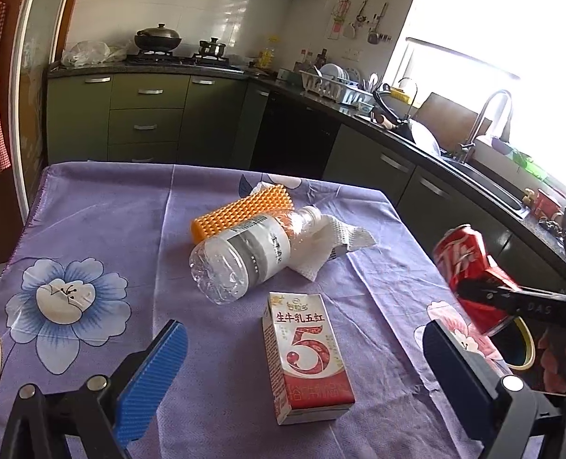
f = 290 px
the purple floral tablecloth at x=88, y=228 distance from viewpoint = 30.6 centimetres.
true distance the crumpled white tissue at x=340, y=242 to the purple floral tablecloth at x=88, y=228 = 31.6 centimetres.
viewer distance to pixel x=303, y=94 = 142.9 centimetres.
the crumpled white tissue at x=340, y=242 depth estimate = 32.2 centimetres.
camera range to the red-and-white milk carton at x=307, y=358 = 20.7 centimetres.
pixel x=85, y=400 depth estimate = 5.5 centimetres.
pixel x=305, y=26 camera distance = 191.6 centimetres.
